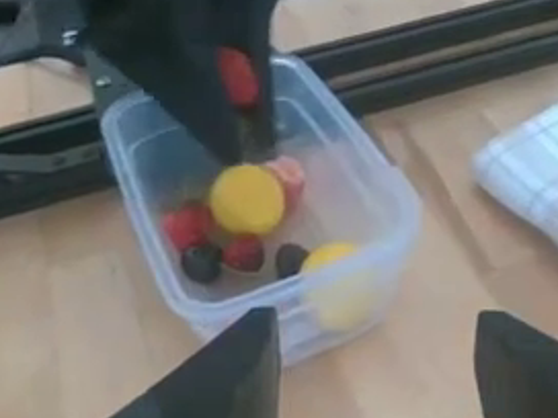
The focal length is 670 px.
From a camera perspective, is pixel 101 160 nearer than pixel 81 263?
No

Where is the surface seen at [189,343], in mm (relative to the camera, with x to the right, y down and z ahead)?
(-48, 74, 368)

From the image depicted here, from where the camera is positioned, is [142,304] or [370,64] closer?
[142,304]

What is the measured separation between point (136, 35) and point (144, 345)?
6.96 inches

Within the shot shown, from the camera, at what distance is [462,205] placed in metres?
0.415

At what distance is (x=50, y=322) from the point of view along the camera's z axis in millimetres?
390

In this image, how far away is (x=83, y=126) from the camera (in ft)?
1.603

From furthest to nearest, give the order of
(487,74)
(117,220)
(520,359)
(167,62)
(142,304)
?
(487,74) > (117,220) > (142,304) > (167,62) > (520,359)

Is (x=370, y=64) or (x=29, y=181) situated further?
(x=370, y=64)

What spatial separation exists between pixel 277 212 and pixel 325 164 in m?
0.066

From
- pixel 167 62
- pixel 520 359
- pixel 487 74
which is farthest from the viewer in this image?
pixel 487 74

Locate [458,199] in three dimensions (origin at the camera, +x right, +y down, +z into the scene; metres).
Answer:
(0.115, -0.006, 0.419)

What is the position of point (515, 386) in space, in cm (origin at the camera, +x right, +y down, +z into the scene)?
(3.1, 2.3, 8.5)

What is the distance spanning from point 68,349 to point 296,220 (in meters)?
0.152

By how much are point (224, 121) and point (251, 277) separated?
0.434 ft

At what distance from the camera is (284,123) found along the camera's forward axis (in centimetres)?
43.6

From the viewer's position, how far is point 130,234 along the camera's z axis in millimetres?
432

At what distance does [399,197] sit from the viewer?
30.7 cm

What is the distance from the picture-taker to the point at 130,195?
33.1 cm

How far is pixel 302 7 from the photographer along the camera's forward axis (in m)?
0.606

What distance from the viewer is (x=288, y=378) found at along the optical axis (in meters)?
0.345

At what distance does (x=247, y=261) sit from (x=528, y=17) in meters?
0.325

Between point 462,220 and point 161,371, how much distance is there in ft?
0.652
